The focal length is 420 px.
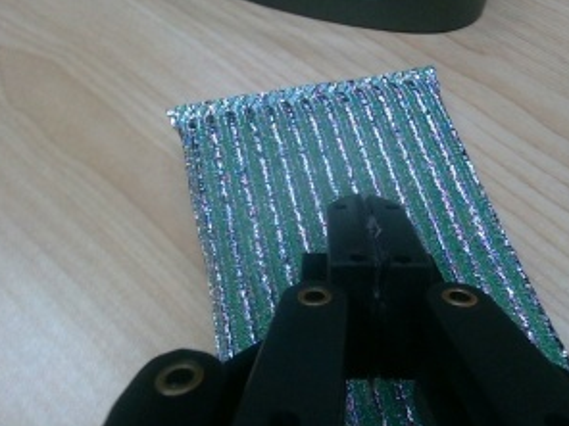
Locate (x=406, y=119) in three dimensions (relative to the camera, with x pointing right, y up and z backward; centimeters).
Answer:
(4.5, 3.5, -15.2)

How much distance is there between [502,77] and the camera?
0.161m

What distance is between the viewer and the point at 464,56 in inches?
6.58

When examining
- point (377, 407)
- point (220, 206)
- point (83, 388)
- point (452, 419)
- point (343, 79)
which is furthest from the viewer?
point (343, 79)

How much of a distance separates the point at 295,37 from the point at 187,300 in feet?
0.376

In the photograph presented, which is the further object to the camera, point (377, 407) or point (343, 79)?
point (343, 79)

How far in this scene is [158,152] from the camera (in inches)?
5.82

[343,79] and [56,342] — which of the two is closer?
[56,342]

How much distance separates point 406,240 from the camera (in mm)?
85

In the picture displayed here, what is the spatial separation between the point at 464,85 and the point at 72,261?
15.2cm

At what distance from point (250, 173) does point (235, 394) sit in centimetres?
9.1

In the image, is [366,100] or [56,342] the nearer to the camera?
[56,342]

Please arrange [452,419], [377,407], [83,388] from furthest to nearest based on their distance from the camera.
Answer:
[83,388], [377,407], [452,419]

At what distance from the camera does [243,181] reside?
141 millimetres

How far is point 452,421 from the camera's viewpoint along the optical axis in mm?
61

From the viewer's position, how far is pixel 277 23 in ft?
0.579

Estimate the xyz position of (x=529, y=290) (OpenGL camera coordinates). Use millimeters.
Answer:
(75, -24, -122)

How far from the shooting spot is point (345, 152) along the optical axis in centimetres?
14.6

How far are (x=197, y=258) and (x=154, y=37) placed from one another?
0.325 ft

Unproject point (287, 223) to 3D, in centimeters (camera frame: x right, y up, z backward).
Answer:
(0.1, -0.3, -11.7)

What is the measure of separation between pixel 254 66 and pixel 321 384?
139 millimetres

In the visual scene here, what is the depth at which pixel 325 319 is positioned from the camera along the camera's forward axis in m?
0.067

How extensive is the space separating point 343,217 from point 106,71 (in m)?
0.119
